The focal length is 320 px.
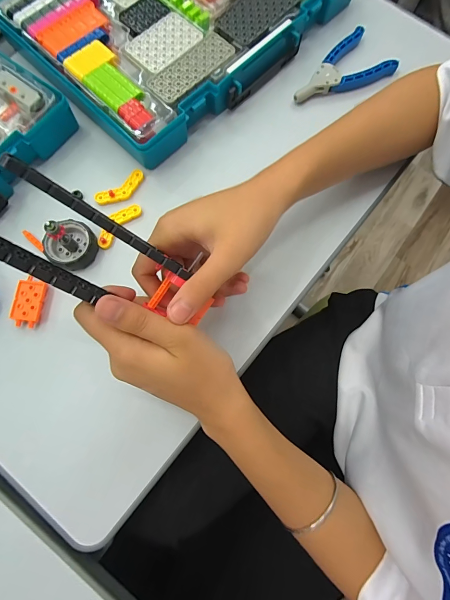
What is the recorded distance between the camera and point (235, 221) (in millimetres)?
226

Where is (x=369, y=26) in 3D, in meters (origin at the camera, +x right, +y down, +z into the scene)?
(0.194, -0.367, 0.429)

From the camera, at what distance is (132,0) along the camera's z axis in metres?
0.359

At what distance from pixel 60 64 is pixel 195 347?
335 millimetres

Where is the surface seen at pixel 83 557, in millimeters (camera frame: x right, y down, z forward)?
(-121, 221, 275)

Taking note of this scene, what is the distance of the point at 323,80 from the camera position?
0.369 m

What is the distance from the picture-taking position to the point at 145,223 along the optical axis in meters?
0.342

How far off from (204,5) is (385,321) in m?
0.406

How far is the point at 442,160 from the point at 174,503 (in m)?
0.417

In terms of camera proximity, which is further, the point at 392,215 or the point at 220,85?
the point at 392,215

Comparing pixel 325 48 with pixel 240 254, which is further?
pixel 325 48

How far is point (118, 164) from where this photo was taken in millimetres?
360

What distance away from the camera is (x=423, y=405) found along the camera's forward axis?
245mm

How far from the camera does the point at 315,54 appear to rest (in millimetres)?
397

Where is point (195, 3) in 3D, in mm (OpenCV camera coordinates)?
(-33, -336, 362)

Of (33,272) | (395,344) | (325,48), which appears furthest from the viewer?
(325,48)

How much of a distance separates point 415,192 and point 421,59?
721mm

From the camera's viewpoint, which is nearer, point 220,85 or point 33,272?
point 33,272

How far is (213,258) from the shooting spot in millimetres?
222

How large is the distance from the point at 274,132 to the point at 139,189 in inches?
6.76

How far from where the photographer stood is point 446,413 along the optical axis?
8.89 inches

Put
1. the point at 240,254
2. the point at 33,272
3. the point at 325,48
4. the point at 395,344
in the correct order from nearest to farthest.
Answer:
the point at 33,272 → the point at 240,254 → the point at 395,344 → the point at 325,48

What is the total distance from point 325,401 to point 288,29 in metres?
0.429
